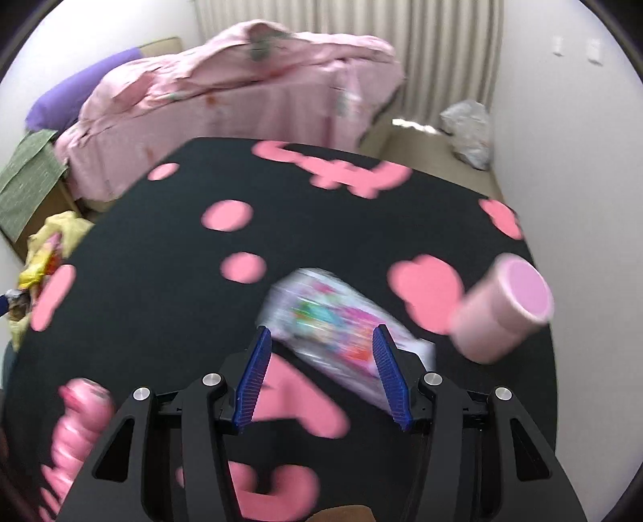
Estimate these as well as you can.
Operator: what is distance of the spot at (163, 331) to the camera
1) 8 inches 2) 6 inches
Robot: 2)
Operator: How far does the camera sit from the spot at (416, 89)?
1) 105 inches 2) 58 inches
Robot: 2)
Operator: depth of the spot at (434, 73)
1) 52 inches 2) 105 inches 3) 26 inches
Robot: 1)
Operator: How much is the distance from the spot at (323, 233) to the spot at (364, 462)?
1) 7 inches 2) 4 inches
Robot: 1)
